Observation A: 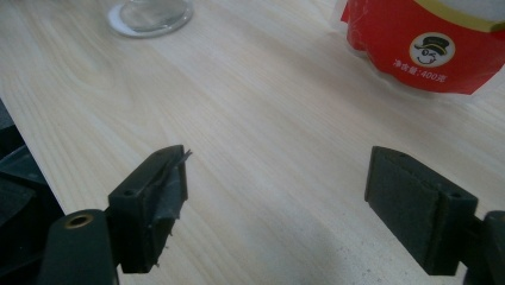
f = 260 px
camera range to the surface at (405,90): 18 cm.
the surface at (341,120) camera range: 17 cm.
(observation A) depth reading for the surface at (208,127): 17 cm.
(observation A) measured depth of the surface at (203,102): 18 cm.
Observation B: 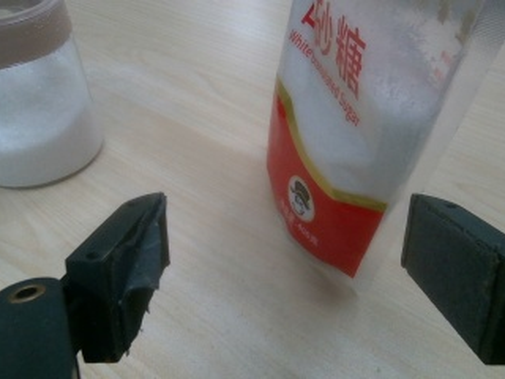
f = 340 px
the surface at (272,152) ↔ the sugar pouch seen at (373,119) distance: 8 cm.
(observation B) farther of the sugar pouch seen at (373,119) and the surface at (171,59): The surface at (171,59).
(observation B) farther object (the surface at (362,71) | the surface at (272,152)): The surface at (272,152).
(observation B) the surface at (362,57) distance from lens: 11 cm.
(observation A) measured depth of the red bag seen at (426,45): 15 cm.
